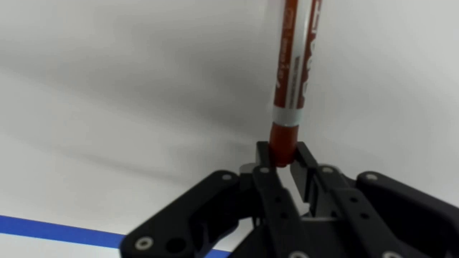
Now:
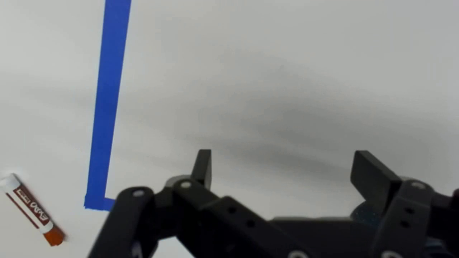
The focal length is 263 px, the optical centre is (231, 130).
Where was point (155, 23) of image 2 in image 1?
out of view
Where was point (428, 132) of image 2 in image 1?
[423, 135]
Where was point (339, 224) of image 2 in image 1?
on the gripper
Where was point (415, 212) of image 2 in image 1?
on the gripper
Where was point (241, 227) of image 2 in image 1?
on the gripper
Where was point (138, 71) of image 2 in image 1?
out of view
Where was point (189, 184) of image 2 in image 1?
on the gripper
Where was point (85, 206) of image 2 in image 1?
out of view
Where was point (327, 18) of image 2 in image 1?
out of view
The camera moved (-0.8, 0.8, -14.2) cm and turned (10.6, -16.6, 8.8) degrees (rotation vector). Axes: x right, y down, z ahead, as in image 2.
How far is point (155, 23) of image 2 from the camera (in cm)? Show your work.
Match in image 1: out of view, so can't triangulate
Depth by eye ≈ 25.5 cm
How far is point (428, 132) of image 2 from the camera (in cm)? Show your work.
Match in image 1: (423, 135)
Lens distortion: small
With the camera's turn undone = (423, 135) rotated by (-10.6, 16.6, -8.8) degrees = (582, 147)
Parallax in x = 582 − 428 = 154 px
Pixels from centre = 582 − 231 = 351 px
Depth = (focal length × move right − pixels from centre × move ahead) / parallax = (263 × (-0.8) − 351 × (-14.2)) / 154 = (-210.4 − (-4984.2)) / 154 = 4773.8 / 154 = 31.0 cm
